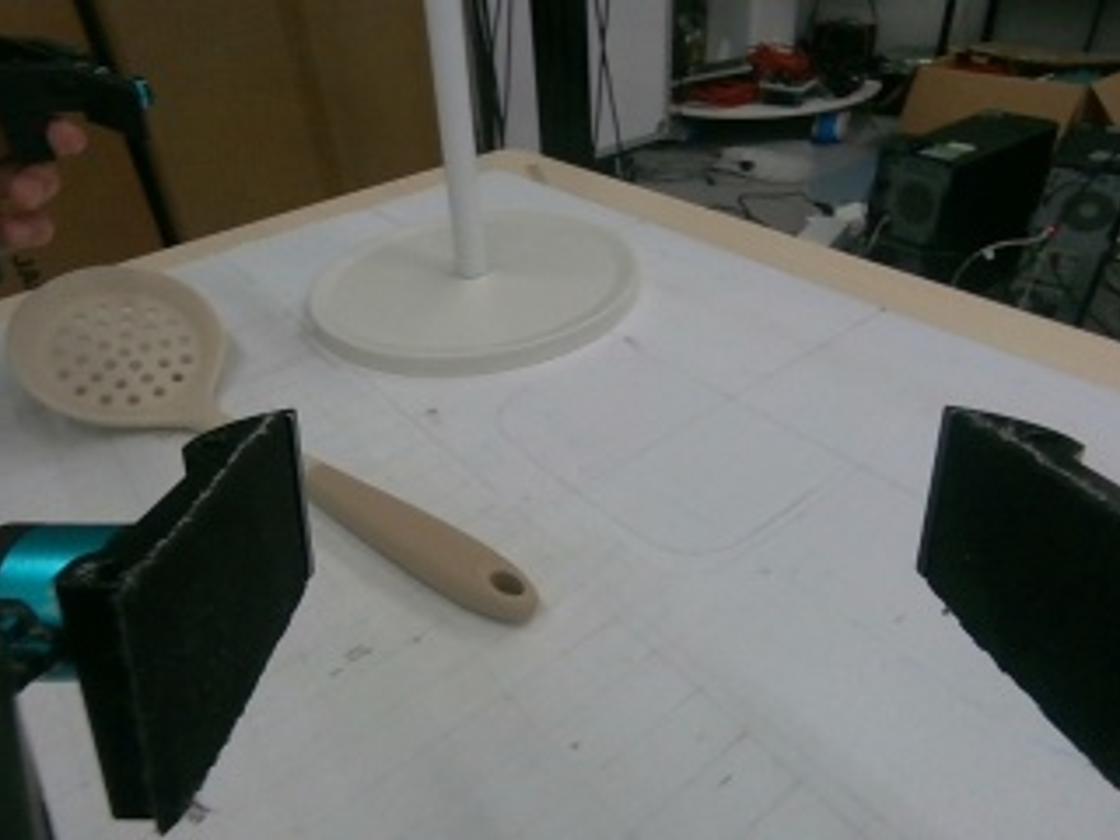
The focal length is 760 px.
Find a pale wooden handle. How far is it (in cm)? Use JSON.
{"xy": [446, 558], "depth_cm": 27.8}
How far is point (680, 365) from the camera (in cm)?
39.9
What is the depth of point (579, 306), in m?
0.438
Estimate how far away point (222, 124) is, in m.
1.555
